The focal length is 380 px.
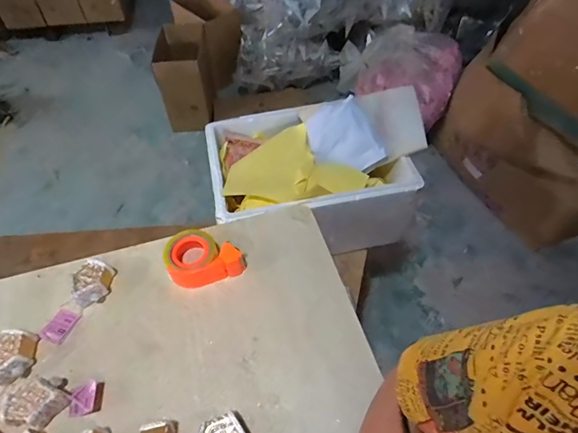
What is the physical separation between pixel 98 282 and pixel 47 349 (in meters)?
0.141

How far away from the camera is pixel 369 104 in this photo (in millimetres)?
1056

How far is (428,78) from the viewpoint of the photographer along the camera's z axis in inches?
66.07

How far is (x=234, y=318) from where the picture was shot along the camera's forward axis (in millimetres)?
705

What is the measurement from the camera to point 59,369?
2.194 ft

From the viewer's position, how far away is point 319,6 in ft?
6.111

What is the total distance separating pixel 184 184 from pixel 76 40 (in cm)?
131.8

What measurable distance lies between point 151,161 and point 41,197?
53.6cm

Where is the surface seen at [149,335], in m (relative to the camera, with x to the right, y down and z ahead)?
(-0.257, 0.219, 0.700)

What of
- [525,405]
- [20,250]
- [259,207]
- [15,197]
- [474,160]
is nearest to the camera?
[525,405]

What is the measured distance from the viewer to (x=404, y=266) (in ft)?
4.954

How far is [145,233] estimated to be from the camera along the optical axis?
1090mm

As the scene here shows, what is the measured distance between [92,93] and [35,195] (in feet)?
2.262

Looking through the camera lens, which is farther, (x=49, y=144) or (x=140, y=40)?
(x=140, y=40)

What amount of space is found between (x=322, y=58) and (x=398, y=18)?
440 mm

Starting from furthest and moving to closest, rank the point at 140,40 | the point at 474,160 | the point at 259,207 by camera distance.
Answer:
1. the point at 140,40
2. the point at 474,160
3. the point at 259,207

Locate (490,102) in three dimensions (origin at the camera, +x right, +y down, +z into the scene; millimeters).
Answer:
(727, -411, 1369)

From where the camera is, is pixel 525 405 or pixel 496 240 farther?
pixel 496 240

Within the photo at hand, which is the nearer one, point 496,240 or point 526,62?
point 526,62

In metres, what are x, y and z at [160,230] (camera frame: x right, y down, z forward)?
(-0.370, 0.040, 1.099)

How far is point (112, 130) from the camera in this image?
78.91 inches

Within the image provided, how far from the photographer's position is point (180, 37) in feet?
6.179

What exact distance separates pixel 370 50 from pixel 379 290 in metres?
1.219
